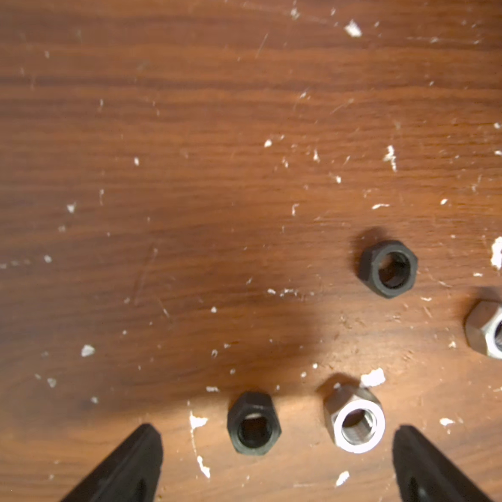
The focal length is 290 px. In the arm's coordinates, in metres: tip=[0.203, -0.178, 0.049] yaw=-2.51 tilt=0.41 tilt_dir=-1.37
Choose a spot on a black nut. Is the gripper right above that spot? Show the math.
Black nut: pixel (253, 428)
Where the gripper would land: (260, 383)
Gap right in the image ≈ -0.003 m
Gap up in the image ≈ -0.015 m
Image right, in the arm's axes = (cos(yaw), sin(yaw)) = (cos(-2.51), sin(-2.51)) = (-0.807, -0.590)
Image up, in the arm's axes = (-sin(yaw), cos(yaw)) = (0.590, -0.807)
Move = gap right × image right + gap up × image up = -0.003 × (-0.807, -0.590) + (-0.015) × (0.590, -0.807) = (-0.006, 0.014) m
New position = tip + move = (0.203, -0.178) + (-0.006, 0.014) = (0.197, -0.164) m
Distance to move = √((-0.006)² + 0.014²) = 0.015 m
Lined up (within 0.02 m)? 0.015 < 0.02, so yes
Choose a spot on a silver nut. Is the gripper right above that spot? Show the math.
Silver nut: pixel (354, 425)
Where the gripper would land: (260, 383)
Gap right in the image ≈ 0.042 m
Gap up in the image ≈ -0.020 m
Image right, in the arm's axes = (cos(yaw), sin(yaw)) = (cos(-2.51), sin(-2.51)) = (-0.807, -0.590)
Image up, in the arm's axes = (-sin(yaw), cos(yaw)) = (0.590, -0.807)
Move = gap right × image right + gap up × image up = 0.042 × (-0.807, -0.590) + (-0.020) × (0.590, -0.807) = (-0.046, -0.009) m
New position = tip + move = (0.203, -0.178) + (-0.046, -0.009) = (0.157, -0.187) m
Distance to move = √((-0.046)² + (-0.009)²) = 0.047 m
Lined up (within 0.02 m)? 0.047 ≥ 0.02, so no
